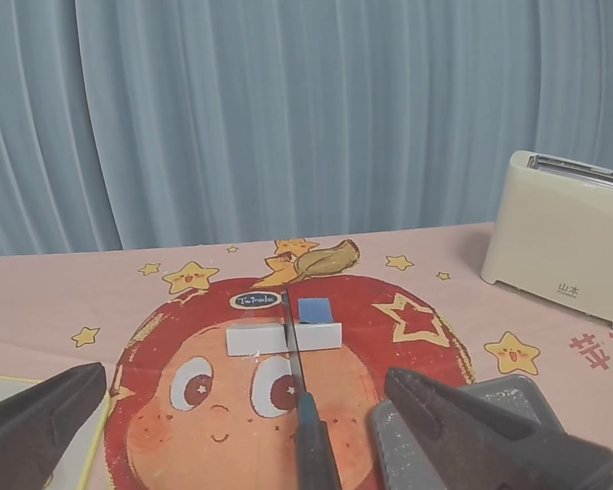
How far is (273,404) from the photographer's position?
0.813 ft

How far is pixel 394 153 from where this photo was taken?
93.5 centimetres

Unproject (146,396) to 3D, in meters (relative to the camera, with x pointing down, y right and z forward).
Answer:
(0.148, -0.145, 0.240)

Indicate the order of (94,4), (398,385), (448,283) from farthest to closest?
(94,4)
(448,283)
(398,385)

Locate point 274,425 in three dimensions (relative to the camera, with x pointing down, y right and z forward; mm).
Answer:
(152, -22, 230)

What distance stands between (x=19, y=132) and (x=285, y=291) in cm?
115.5

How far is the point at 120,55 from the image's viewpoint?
2.275ft

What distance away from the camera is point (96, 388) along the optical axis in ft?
0.250

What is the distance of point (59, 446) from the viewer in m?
0.055

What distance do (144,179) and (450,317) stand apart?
0.946 meters

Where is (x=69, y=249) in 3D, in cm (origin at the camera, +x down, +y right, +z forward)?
(3.2, -93.6, 95.7)

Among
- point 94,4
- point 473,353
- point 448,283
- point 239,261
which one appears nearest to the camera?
point 473,353

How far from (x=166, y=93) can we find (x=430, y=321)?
2.964 feet

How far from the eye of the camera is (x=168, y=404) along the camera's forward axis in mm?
236

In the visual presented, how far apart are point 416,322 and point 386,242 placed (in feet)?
0.621

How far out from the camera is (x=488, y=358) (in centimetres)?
28.6

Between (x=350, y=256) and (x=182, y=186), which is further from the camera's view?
(x=182, y=186)

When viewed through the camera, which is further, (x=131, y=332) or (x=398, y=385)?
(x=131, y=332)

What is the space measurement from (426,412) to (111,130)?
1.027m

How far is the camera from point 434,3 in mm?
707

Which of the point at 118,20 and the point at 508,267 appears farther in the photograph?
the point at 118,20

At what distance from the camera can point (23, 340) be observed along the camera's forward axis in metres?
0.268

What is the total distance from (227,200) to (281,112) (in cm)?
34.0
